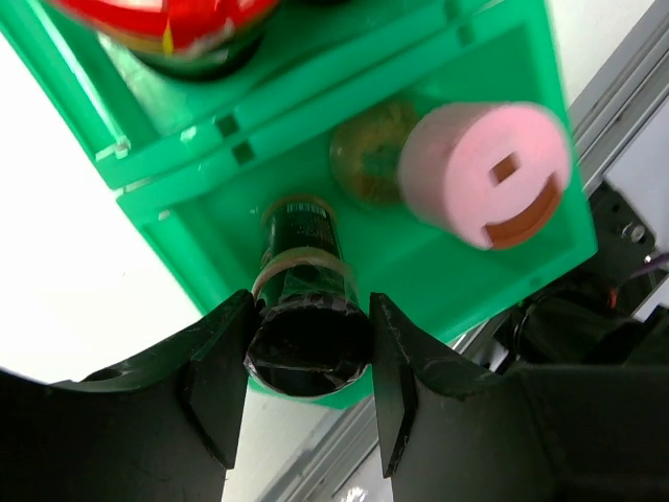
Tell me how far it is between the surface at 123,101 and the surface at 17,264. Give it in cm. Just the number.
9.9
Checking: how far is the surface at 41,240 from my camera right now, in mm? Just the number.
200
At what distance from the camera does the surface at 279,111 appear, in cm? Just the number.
13.9
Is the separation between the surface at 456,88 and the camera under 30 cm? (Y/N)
Y.
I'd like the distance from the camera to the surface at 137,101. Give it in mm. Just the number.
191
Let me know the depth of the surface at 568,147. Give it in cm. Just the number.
13.4
